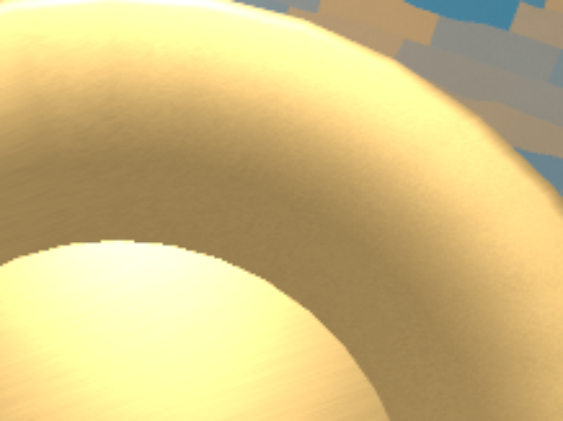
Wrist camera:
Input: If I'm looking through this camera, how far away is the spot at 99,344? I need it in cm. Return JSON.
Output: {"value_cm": 17.4}
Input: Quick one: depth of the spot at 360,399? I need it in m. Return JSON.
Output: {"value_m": 0.178}
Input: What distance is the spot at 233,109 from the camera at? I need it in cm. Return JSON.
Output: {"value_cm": 17.5}
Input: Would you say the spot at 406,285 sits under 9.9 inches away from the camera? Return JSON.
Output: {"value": true}
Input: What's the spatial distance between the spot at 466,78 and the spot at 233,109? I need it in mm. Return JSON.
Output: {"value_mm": 57}
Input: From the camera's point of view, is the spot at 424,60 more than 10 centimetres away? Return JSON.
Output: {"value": true}
